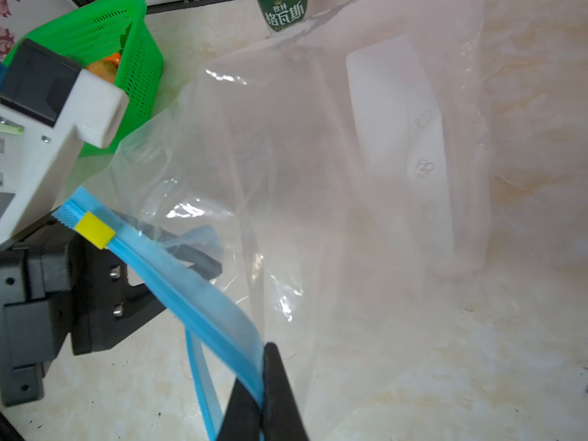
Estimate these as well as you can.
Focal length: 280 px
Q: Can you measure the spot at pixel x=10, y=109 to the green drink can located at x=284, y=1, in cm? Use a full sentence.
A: A string stretched from the spot at pixel x=10, y=109 to the green drink can located at x=284, y=1 would measure 28.4 cm.
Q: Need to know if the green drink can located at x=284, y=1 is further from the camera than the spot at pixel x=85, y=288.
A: Yes.
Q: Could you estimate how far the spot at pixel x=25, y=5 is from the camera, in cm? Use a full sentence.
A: The distance between the lens and the spot at pixel x=25, y=5 is 48.2 cm.
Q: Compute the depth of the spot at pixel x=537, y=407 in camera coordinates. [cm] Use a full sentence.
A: Along the camera's viewing axis, the spot at pixel x=537, y=407 is 23.9 cm out.
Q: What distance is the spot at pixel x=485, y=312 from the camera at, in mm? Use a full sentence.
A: The distance from the camera to the spot at pixel x=485, y=312 is 261 mm.
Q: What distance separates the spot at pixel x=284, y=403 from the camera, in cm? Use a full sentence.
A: From the lens, the spot at pixel x=284, y=403 is about 7.0 cm away.
